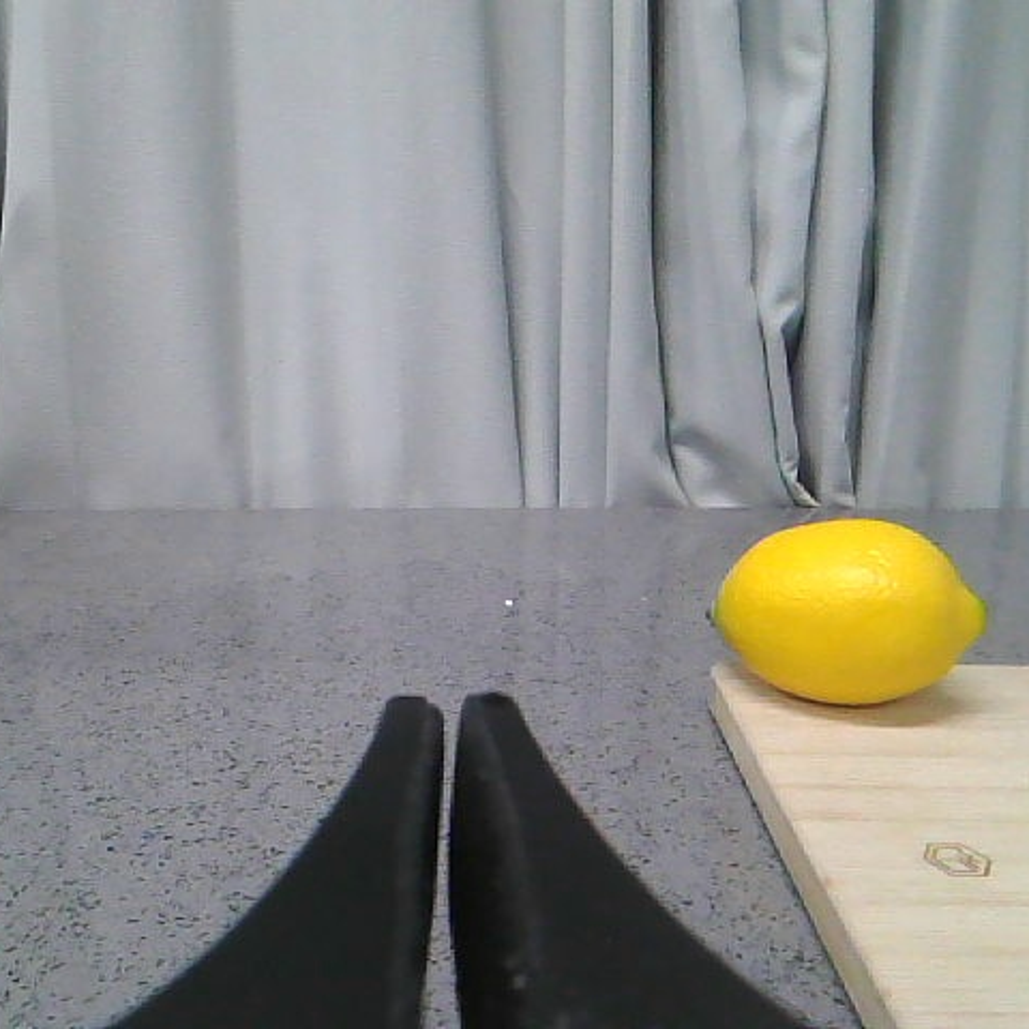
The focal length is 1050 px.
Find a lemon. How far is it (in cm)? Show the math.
Pixel: (847, 609)
Edge pixels: (773, 685), (921, 537)
Span in the image = √((921 - 773)² + (685 - 537)²) = 209 px
Physical span ≈ 7.4 cm
Distance = focal length × physical span / span in the image = 1050 × 7.4 / 209 = 37.2 cm
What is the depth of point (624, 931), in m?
0.069
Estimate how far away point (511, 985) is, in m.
0.069
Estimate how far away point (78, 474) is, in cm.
74.5
